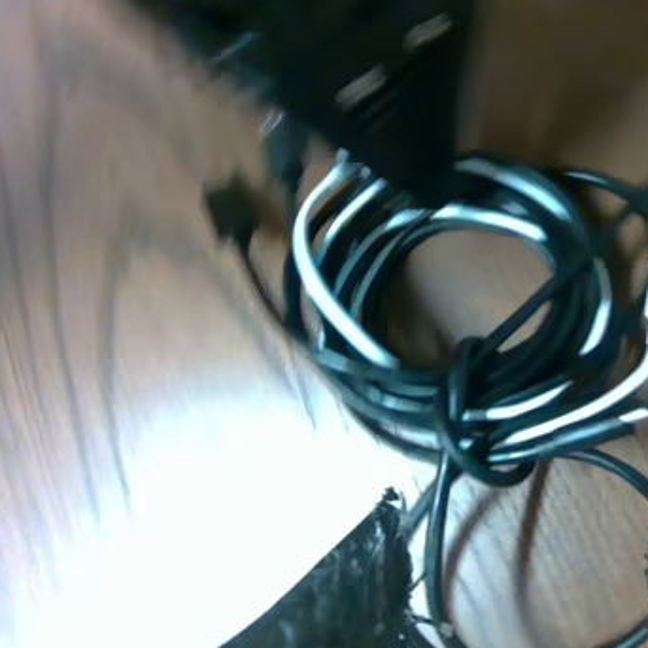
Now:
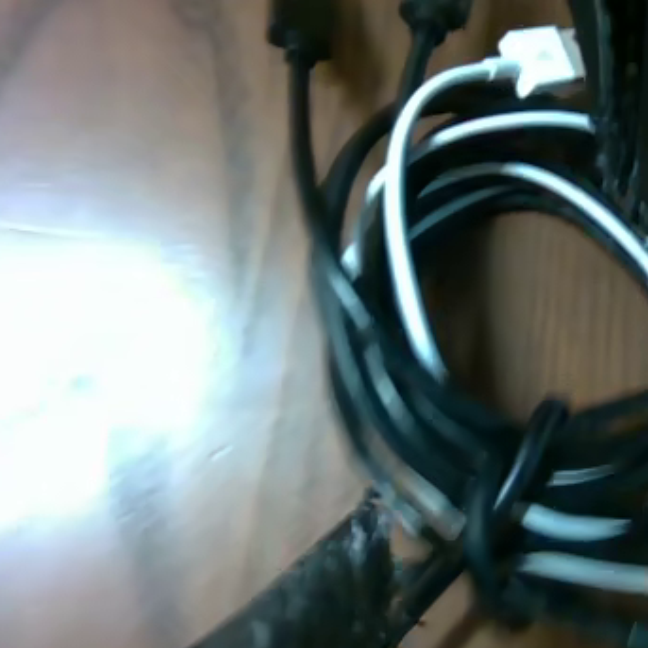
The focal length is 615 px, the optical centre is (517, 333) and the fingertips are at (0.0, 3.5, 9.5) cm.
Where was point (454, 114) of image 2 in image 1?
[331, 217]
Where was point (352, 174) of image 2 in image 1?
[296, 290]
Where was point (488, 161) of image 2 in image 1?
[375, 228]
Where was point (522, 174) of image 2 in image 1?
[397, 223]
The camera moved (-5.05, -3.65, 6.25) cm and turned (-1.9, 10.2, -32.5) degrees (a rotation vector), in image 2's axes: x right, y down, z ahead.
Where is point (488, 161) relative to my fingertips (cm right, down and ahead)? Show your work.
Same point in image 1: (375, 228)
Lens distortion: small
With the camera's turn undone = (375, 228) rotated by (1.9, -10.2, 32.5) degrees = (349, 108)
Disparity in x = 349 - 488 = -139 px
Pixels from centre = 349 - 517 = -168 px
Depth = (focal length · move right - pixels from centre · move ahead) / disparity = (615 · (-5.05) - (-168) · 6.25) / (-139) = (-3105.75 - (-1050)) / (-139) = -2055.75 / (-139) = 14.8 cm
Right of the camera = (x - centre x) · depth / focal length = (488 - 517) · 14.8 / 615 = -0.7 cm
Down from the camera = (y - centre y) · depth / focal length = (161 - 333) · 14.8 / 615 = -4.1 cm
From the fingertips = (right, down, depth) - fingertips = (-0.7, -4.1, 14.8) - (0.0, 3.5, 9.5) = (-0.7, -7.6, 5.3) cm
Between the fingers? no
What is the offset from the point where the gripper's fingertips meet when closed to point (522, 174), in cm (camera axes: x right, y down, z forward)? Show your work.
Same point in image 1: (397, 223)
Lens distortion: small
With the camera's turn undone = (397, 223) rotated by (1.9, -10.2, 32.5) degrees = (372, 117)
Disparity in x = 372 - 522 = -150 px
Pixels from centre = 372 - 517 = -145 px
Depth = (focal length · move right - pixels from centre · move ahead) / disparity = (615 · (-5.05) - (-145) · 6.25) / (-150) = (-3105.75 - (-906.25)) / (-150) = -2199.5 / (-150) = 14.7 cm
Right of the camera = (x - centre x) · depth / focal length = (522 - 517) · 14.7 / 615 = 0.1 cm
Down from the camera = (y - centre y) · depth / focal length = (174 - 333) · 14.7 / 615 = -3.8 cm
From the fingertips = (right, down, depth) - fingertips = (0.1, -3.8, 14.7) - (0.0, 3.5, 9.5) = (0.1, -7.3, 5.2) cm
Between the fingers? no
